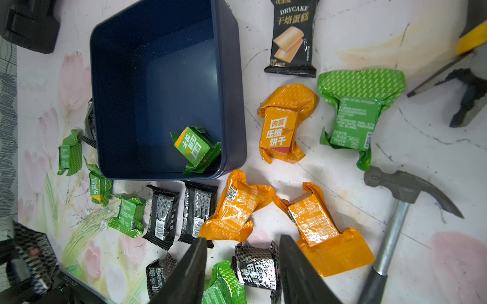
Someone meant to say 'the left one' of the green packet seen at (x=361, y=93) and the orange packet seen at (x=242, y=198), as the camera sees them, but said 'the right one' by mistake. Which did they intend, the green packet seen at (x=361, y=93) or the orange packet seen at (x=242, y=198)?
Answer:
the orange packet
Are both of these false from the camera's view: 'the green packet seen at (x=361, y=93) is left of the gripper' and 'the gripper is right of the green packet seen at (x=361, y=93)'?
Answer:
yes
